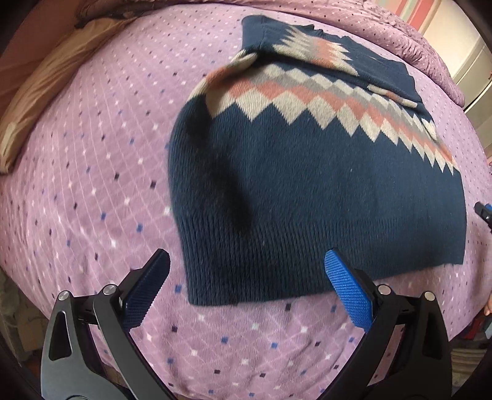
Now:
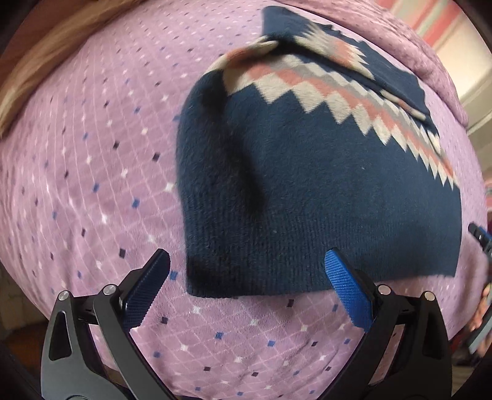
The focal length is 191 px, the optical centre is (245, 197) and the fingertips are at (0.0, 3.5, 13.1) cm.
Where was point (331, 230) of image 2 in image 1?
[321, 235]
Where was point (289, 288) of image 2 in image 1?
[282, 293]
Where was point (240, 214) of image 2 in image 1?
[228, 231]
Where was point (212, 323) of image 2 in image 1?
[216, 329]
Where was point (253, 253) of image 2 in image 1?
[244, 264]
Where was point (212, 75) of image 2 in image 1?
[195, 101]
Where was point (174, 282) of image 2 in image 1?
[179, 294]
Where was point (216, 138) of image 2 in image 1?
[201, 164]
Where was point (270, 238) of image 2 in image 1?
[260, 249]
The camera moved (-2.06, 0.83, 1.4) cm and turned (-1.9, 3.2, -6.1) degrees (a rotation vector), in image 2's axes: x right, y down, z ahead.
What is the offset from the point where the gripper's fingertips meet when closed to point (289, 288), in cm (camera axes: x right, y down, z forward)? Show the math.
Same point in image 1: (282, 293)
Lens distortion: large, but it has little effect on this depth
Without the rotation = (282, 293) rotated by (1.9, -3.2, 6.1) degrees = (261, 287)
Disparity in x = 261 - 289 = -28 px
Pixels from centre = 261 - 245 = 16 px
Depth = (focal length * move right - pixels from centre * move ahead) / disparity = (191 * (-2.06) - 16 * 1.4) / (-28) = (-393.46 - 22.4) / (-28) = -415.86 / (-28) = 14.9 cm
Right of the camera ≈ 3.8 cm
Down from the camera ≈ 7.9 cm
From the fingertips = (right, down, depth) - fingertips = (3.8, 7.9, 14.9) - (0.0, 3.5, 13.1) = (3.8, 4.4, 1.8) cm
Is that point where the fingertips would close? no
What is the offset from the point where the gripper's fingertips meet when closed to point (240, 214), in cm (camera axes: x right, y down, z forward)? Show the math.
Same point in image 1: (228, 231)
Lens distortion: small
Without the rotation = (228, 231) rotated by (1.9, -3.2, 6.1) degrees = (214, 222)
Disparity in x = 214 - 240 = -26 px
Pixels from centre = 214 - 245 = -31 px
Depth = (focal length * move right - pixels from centre * move ahead) / disparity = (191 * (-2.06) - (-31) * 1.4) / (-26) = (-393.46 - (-43.4)) / (-26) = -350.06 / (-26) = 13.5 cm
Right of the camera = (x - centre x) * depth / focal length = (240 - 245) * 13.5 / 191 = -0.4 cm
Down from the camera = (y - centre y) * depth / focal length = (214 - 197) * 13.5 / 191 = 1.2 cm
From the fingertips = (right, down, depth) - fingertips = (-0.4, 1.2, 13.5) - (0.0, 3.5, 13.1) = (-0.4, -2.3, 0.4) cm
Is that point where the fingertips would close? no
